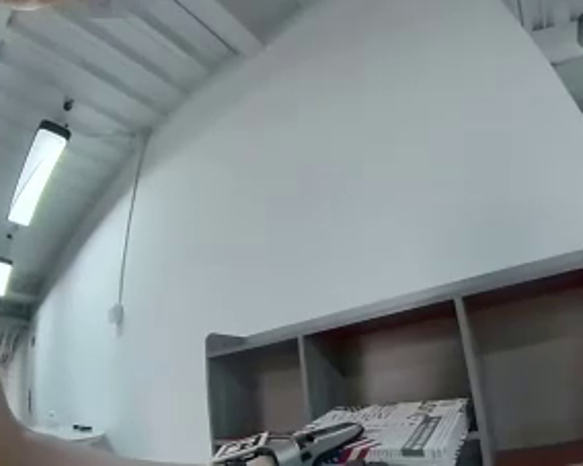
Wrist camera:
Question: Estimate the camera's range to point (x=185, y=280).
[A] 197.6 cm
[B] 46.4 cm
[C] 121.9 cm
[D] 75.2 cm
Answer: C

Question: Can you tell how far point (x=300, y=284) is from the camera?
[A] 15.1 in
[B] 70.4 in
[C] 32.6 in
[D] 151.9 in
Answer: C

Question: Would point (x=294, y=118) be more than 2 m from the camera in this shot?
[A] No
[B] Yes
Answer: A

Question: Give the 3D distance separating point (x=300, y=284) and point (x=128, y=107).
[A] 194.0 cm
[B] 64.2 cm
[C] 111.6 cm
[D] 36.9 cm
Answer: A

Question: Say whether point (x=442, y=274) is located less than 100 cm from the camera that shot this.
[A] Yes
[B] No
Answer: A

